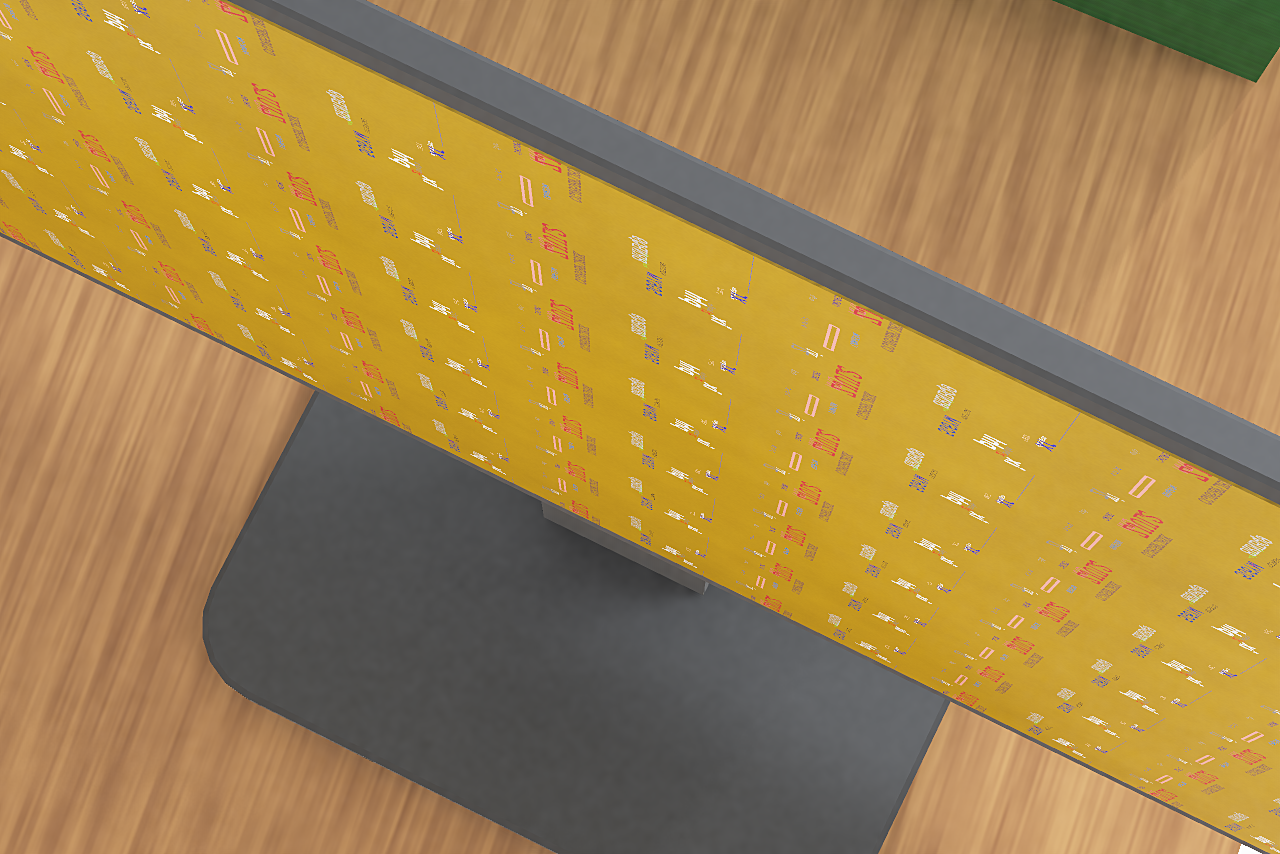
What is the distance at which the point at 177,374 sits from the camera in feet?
3.22

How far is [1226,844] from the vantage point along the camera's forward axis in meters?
0.95

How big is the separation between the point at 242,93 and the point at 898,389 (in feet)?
0.43

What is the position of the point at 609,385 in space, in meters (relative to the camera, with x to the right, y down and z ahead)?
(-0.006, -0.009, 0.659)

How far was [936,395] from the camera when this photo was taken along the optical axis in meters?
0.53

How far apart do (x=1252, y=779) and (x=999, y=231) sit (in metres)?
0.29

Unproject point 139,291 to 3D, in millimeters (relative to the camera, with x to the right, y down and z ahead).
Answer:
(-137, -37, 849)

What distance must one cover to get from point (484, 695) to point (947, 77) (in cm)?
24.9

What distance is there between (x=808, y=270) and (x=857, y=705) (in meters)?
0.47

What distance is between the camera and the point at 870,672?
3.127 ft

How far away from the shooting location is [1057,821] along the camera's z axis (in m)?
0.95

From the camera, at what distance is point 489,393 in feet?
2.42

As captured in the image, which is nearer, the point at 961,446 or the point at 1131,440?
the point at 1131,440

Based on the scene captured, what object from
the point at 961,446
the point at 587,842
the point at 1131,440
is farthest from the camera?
the point at 587,842

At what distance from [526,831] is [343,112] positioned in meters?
0.44

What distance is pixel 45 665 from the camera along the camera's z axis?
0.96m

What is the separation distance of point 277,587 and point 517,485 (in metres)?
0.13

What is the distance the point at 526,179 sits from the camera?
524 millimetres

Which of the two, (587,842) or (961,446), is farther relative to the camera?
(587,842)

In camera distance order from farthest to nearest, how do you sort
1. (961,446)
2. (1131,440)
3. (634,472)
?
(634,472) → (961,446) → (1131,440)

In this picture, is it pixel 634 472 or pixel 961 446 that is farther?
pixel 634 472

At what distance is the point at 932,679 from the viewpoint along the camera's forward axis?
0.83 meters

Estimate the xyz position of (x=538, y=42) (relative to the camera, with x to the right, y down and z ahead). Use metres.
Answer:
(-0.033, -0.124, 1.002)
